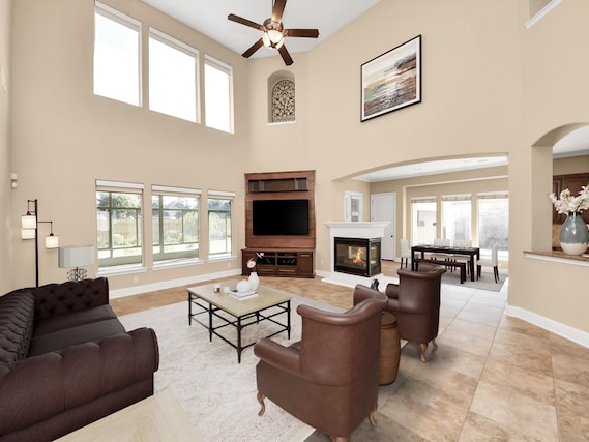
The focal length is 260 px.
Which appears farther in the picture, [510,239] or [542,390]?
[510,239]

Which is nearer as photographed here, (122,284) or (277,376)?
(277,376)

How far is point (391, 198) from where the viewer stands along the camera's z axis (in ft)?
30.1

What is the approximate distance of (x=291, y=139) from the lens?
23.0 ft

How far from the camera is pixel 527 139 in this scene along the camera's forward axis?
143 inches

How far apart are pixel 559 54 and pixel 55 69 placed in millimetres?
7595

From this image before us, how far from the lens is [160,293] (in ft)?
17.1

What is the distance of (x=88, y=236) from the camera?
15.5ft

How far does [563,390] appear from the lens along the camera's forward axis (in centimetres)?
217

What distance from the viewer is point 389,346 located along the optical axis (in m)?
2.11

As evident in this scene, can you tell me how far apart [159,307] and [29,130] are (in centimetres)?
358

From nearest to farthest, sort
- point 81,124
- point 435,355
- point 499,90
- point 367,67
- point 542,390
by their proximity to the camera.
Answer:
1. point 542,390
2. point 435,355
3. point 499,90
4. point 81,124
5. point 367,67

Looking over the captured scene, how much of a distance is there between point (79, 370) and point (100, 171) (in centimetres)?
469

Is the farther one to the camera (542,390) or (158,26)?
(158,26)

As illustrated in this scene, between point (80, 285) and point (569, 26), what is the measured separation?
6772mm

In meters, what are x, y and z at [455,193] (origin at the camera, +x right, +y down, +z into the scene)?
(5.08, -0.87, 7.97)

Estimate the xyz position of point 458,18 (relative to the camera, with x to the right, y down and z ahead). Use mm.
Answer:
(2776, -3434, 4306)

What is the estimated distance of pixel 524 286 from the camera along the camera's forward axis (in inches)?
147

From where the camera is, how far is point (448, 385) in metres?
2.25

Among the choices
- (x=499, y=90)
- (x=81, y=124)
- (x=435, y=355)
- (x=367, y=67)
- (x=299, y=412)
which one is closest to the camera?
(x=299, y=412)

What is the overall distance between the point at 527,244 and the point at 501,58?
112 inches

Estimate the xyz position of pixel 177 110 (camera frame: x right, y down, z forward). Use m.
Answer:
(-2.74, -2.60, 6.04)

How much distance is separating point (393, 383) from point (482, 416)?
2.13ft
